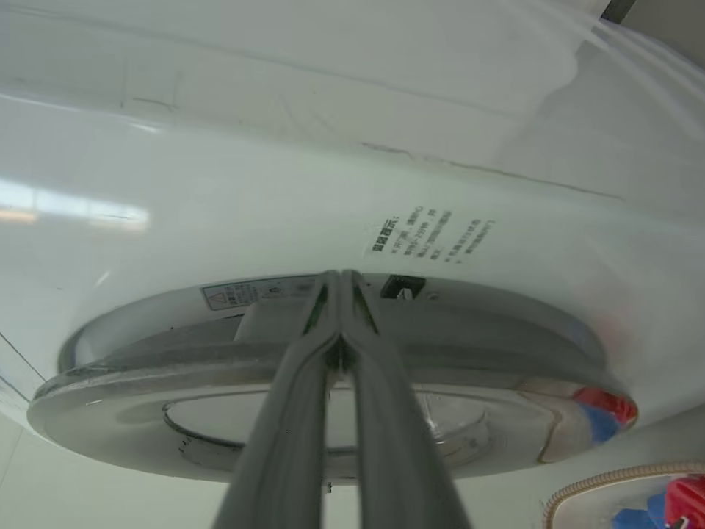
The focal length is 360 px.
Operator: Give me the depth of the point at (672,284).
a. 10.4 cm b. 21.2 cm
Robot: b
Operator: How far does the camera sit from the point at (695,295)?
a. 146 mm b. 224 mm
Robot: b
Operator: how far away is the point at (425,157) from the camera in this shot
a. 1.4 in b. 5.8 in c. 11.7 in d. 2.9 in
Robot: b
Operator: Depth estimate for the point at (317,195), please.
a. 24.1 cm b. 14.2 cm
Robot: b
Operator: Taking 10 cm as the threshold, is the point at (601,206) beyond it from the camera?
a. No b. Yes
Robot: b
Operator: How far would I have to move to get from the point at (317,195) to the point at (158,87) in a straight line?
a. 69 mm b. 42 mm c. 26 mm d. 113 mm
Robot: a
